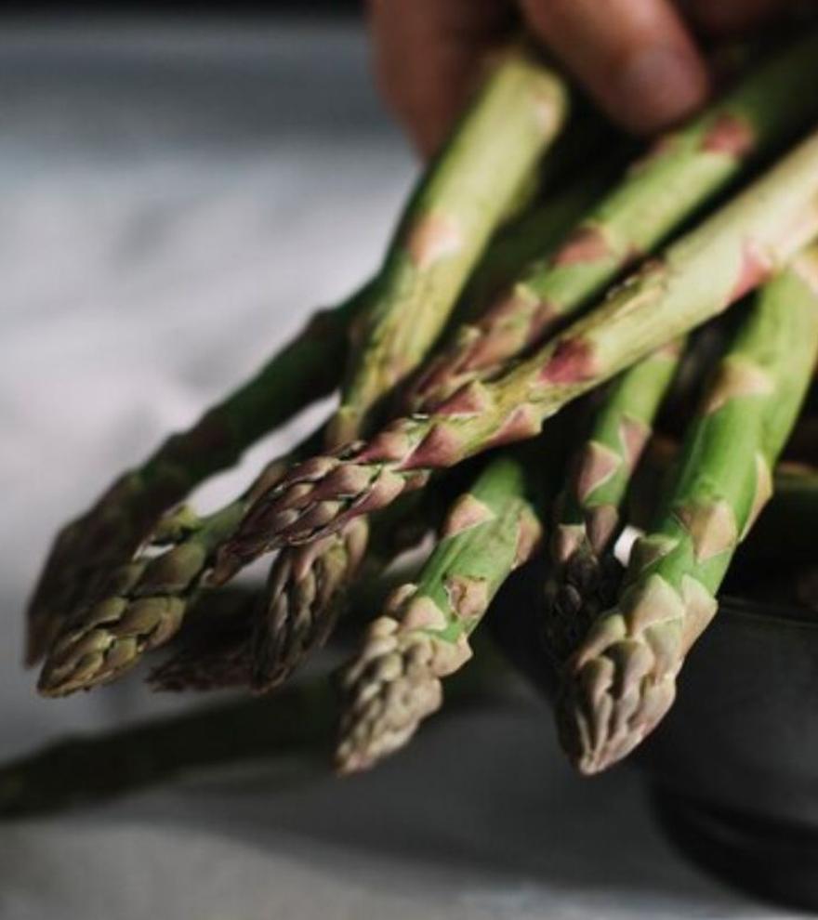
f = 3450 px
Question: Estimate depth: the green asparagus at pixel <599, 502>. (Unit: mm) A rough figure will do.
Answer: That's 460 mm.

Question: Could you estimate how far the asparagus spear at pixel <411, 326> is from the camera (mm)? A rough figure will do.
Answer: It's 500 mm away.

